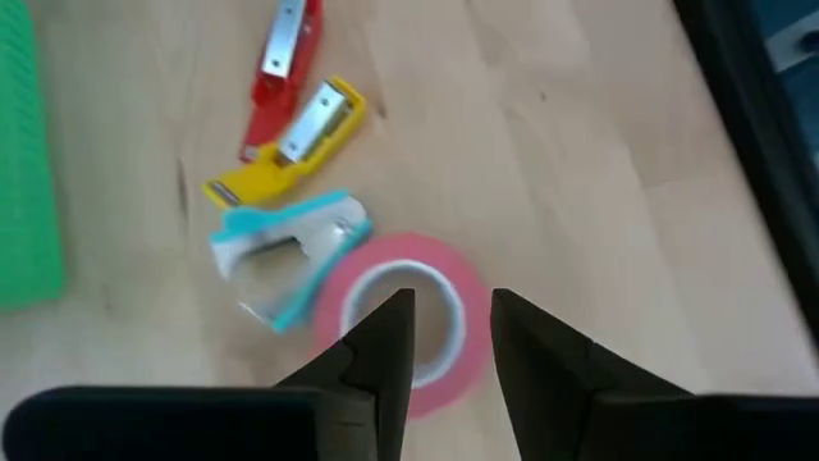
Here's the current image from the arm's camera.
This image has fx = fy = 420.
**In this image, how far are the gripper's fingertips from the red stapler at (283, 67)?
A. 7.5 inches
B. 4.9 inches**
B.

**In this image, how far are the gripper's fingertips from the teal staple remover at (284, 251)?
A. 3.5 inches
B. 1.8 inches**
A.

**In this image, how far are the gripper's fingertips from the yellow stapler at (288, 144)?
A. 7.2 inches
B. 13.0 inches
C. 4.0 inches**
C.

**In this image, how far are the gripper's fingertips from the pink tape roll at (407, 247)?
A. 2.3 inches
B. 1.0 inches**
A.

